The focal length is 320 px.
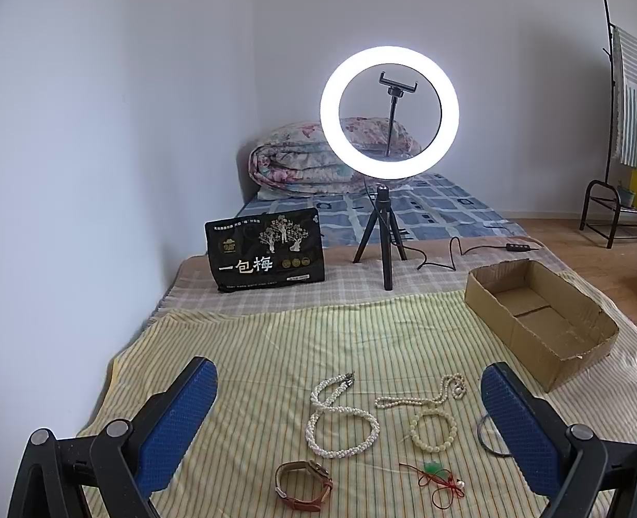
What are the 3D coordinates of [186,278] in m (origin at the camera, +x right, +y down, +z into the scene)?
(-0.315, 0.043, 0.715)

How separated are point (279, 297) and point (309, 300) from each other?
0.064 m

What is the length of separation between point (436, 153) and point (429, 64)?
0.175 meters

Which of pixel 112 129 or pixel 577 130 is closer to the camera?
pixel 112 129

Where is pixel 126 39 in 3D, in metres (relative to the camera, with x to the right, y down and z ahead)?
(-0.400, -0.445, 0.441)

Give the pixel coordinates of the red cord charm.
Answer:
[439, 478]

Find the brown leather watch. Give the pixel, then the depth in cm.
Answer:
(304,486), 27.6 cm

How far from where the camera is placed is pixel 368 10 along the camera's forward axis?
1.390 meters

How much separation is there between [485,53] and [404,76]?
5.053 ft

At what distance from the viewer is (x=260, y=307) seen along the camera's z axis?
0.592 metres

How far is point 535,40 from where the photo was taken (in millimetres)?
1320

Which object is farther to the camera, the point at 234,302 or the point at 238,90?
the point at 238,90

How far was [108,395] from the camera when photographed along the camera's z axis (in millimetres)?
382

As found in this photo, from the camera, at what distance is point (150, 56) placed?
549 millimetres

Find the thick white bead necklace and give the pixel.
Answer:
(340, 424)

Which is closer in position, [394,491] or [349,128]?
[394,491]

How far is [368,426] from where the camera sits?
0.341 m

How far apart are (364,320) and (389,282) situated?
0.133 m

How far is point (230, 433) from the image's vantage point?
34.0cm

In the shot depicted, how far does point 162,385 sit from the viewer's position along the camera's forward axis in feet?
1.346
